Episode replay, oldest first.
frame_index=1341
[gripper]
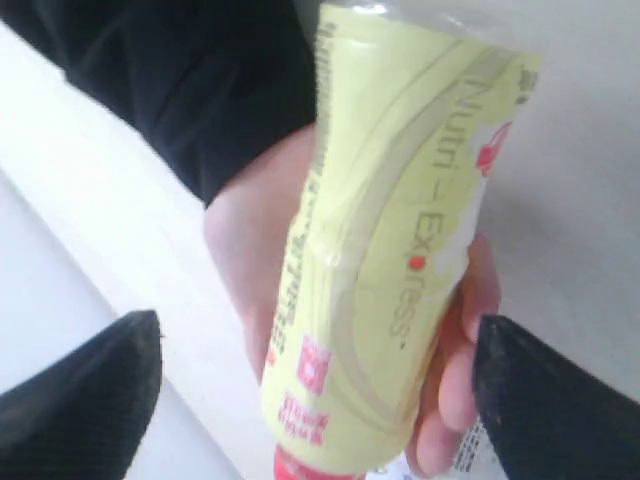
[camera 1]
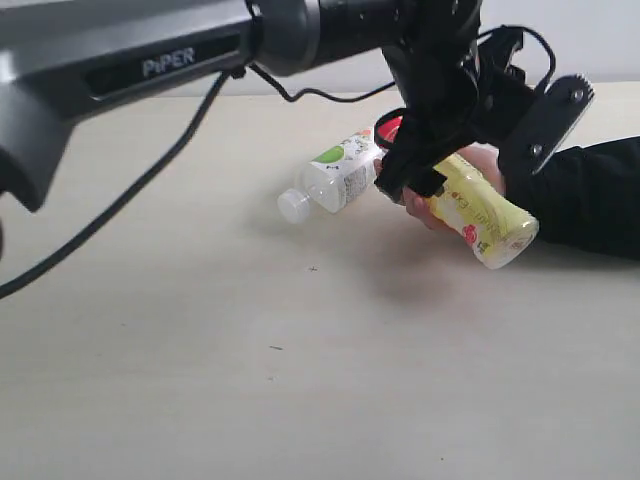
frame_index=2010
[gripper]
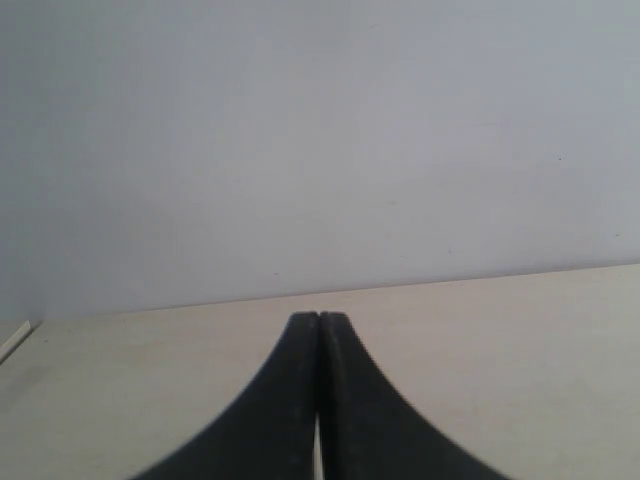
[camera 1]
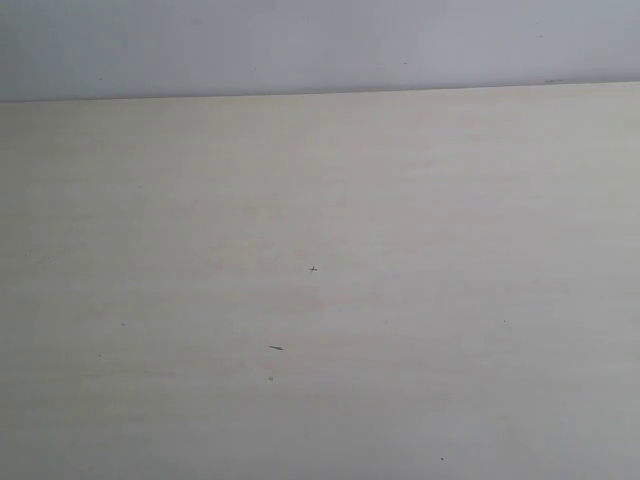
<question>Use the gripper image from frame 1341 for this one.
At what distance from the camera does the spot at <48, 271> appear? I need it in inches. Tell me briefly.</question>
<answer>Close to 18.8 inches.</answer>
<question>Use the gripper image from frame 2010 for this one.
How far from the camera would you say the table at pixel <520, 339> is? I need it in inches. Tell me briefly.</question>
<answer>Somewhere near 21.7 inches.</answer>
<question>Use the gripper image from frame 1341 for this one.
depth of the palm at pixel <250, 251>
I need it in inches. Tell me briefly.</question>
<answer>Roughly 8.1 inches from the viewpoint.</answer>
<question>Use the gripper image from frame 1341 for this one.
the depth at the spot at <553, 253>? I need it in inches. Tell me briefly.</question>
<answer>It's roughly 9.3 inches from the lens.</answer>
